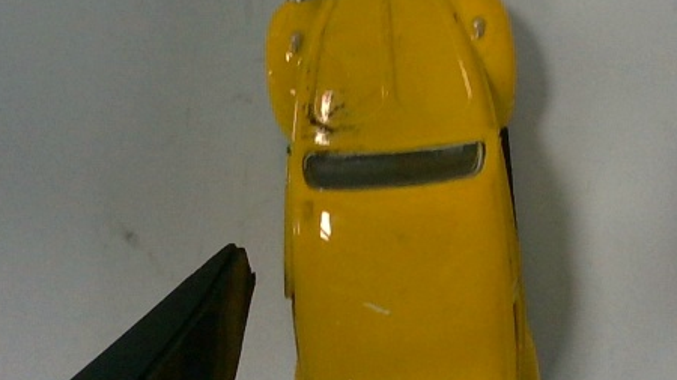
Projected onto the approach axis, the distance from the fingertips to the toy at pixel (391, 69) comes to 1.6 cm.
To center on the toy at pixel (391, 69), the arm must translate left.
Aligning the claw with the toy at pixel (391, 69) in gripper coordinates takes 1.2 cm left and 2.6 cm up.
